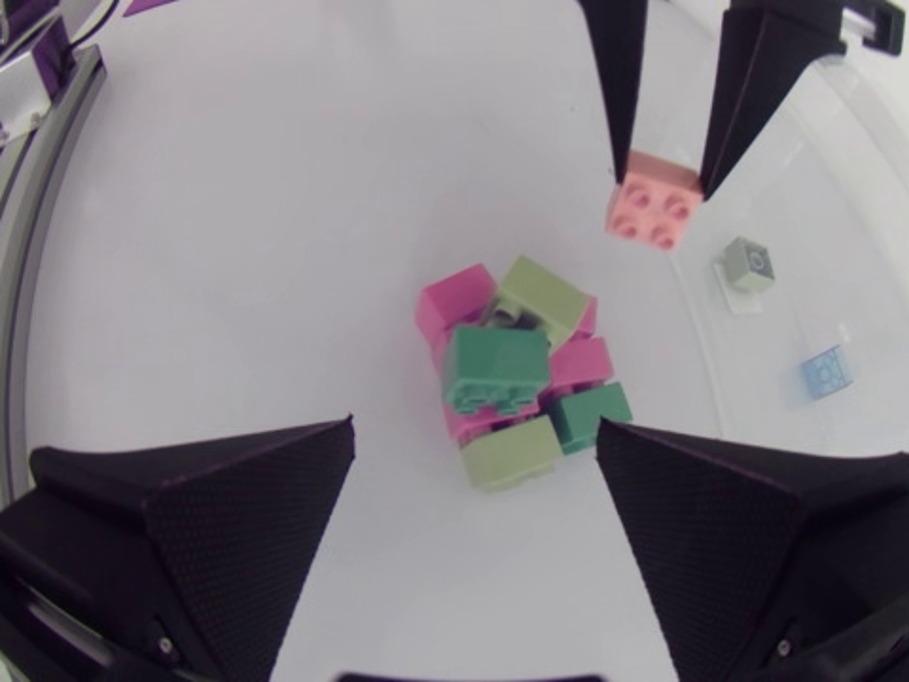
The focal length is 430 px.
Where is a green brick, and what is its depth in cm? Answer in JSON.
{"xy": [512, 453], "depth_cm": 15.9}
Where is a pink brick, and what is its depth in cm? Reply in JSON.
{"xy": [656, 199], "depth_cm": 14.6}
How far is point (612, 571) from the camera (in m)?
0.174
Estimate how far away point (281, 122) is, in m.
0.244
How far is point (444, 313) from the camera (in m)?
0.178
